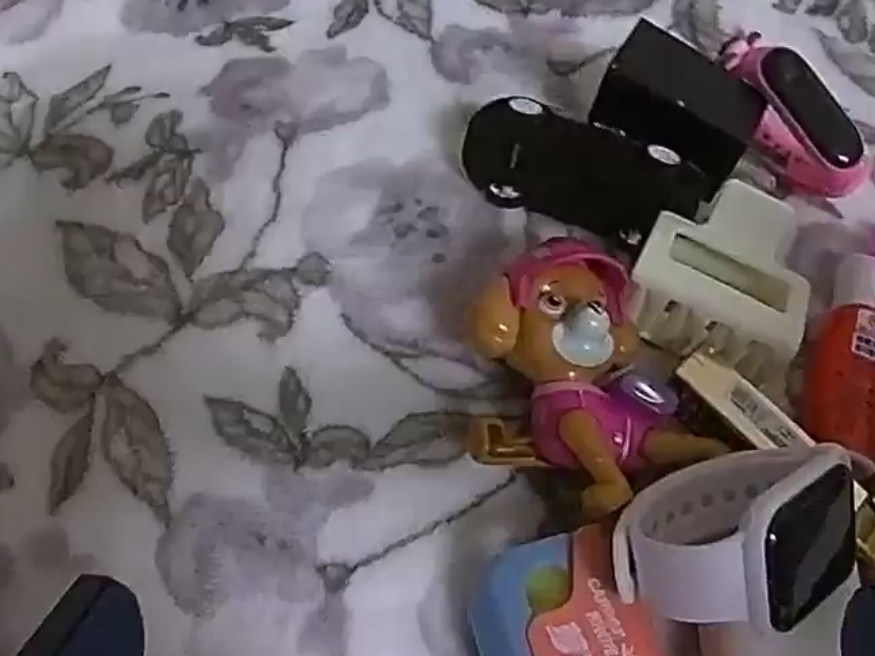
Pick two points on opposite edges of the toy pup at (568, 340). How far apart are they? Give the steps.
Actual span ≈ 6.3 cm
Endpoints: (520, 256), (640, 467)
Apparent span = √((640 - 520)² + (467 - 256)²) = 243 px
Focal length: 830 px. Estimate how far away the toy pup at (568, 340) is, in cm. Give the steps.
Depth = focal length × actual span / apparent span = 830 × 6.3 / 243 = 21.5 cm
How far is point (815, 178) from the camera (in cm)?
25.1
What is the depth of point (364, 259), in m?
0.25
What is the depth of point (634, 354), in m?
0.24
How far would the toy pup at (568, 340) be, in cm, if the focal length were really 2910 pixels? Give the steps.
Depth = focal length × actual span / apparent span = 2910 × 6.3 / 243 = 75.4 cm
